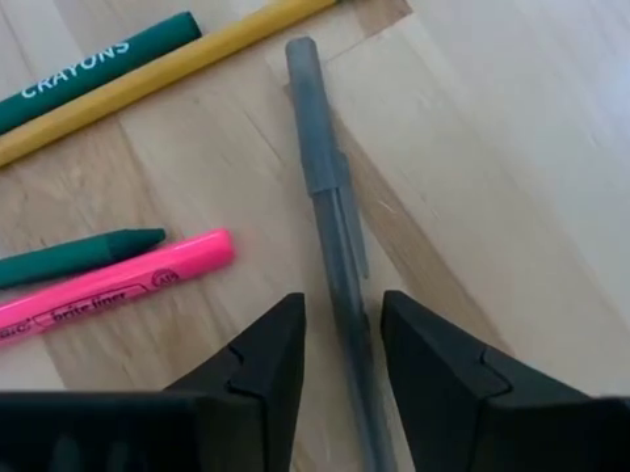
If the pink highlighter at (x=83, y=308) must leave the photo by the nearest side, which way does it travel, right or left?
left

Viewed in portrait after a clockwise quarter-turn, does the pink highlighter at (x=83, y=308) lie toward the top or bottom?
top

